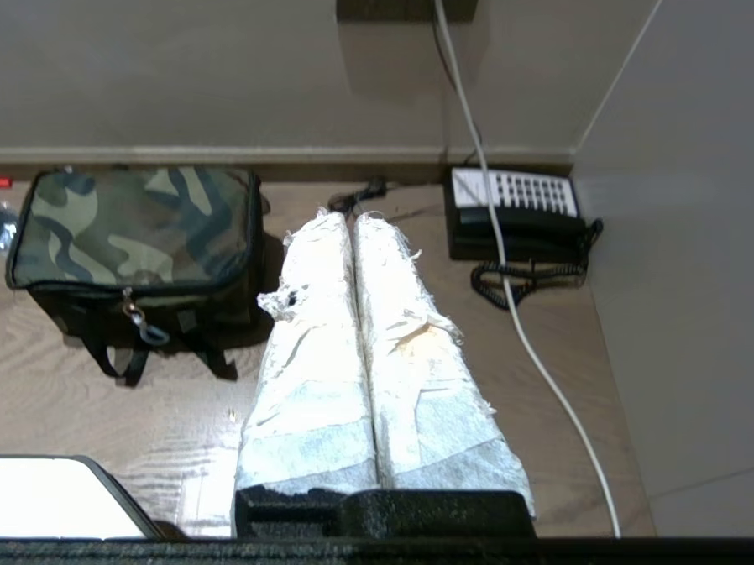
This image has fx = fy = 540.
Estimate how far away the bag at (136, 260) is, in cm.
78.5
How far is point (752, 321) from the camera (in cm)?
51.9
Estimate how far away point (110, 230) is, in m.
0.724
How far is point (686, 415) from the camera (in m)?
0.619
